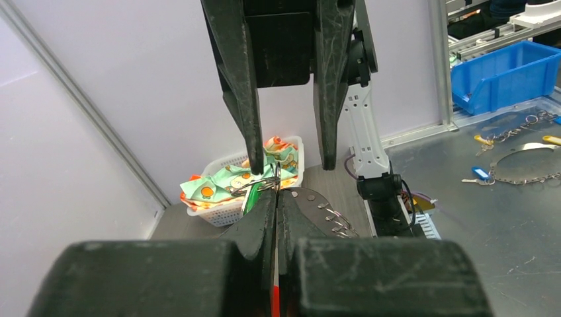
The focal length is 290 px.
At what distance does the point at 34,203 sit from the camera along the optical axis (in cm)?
68.3

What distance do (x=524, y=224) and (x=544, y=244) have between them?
0.152 ft

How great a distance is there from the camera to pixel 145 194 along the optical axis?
1.038 meters

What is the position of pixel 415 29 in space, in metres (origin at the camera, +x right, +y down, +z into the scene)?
(0.347, -0.336, 0.726)

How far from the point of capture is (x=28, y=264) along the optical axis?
0.638 meters

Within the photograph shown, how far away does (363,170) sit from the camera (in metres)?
0.566

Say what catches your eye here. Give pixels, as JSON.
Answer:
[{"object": "blue bin", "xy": [503, 72]}]

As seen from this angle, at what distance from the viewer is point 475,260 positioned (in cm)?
51.0

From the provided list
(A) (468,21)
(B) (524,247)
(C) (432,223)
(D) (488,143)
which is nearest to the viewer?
(B) (524,247)

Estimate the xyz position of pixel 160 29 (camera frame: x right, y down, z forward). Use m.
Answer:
(-0.322, -0.353, 0.762)

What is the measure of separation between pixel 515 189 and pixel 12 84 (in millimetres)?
1199

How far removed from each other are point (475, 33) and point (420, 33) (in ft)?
3.155

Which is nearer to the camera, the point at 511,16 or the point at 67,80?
the point at 67,80

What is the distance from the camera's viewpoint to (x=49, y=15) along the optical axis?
755 millimetres

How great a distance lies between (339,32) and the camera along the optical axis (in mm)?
137

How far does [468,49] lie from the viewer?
1.148 meters

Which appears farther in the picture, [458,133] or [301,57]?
[458,133]

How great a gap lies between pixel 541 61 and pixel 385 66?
1.282 ft
